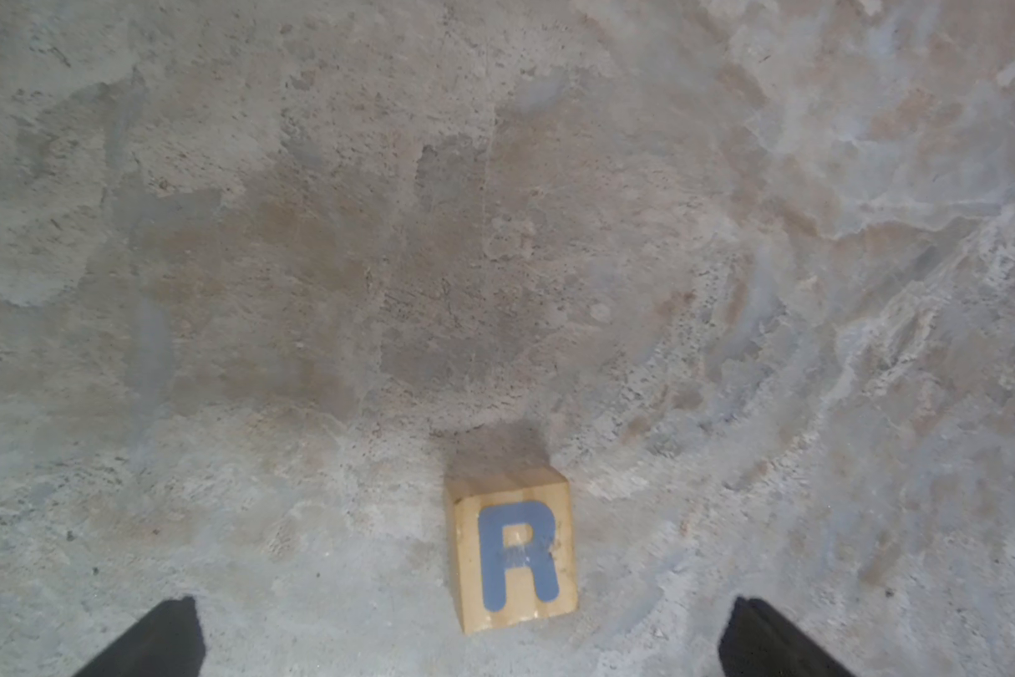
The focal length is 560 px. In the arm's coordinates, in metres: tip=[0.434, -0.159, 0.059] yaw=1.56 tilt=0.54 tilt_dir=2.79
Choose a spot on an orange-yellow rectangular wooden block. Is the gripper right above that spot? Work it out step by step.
Orange-yellow rectangular wooden block: pixel (515, 575)
Spot straight below the gripper: (418, 525)
Gap right in the picture ≈ 0.021 m
Gap up in the picture ≈ -0.009 m
Picture right, in the arm's axes = (cos(yaw), sin(yaw)) = (cos(1.56), sin(1.56)) = (0.011, 1.000)
Picture up, in the arm's axes = (-sin(yaw), cos(yaw)) = (-1.000, 0.011)
Move = gap right × picture right + gap up × picture up = 0.021 × (0.011, 1.000) + (-0.009) × (-1.000, 0.011) = (0.009, 0.021) m
New position = tip + move = (0.434, -0.159) + (0.009, 0.021) = (0.443, -0.138) m
Distance to move = √(0.009² + 0.021²) = 0.023 m
Lined up (within 0.02 m)? 0.023 ≥ 0.02, so no
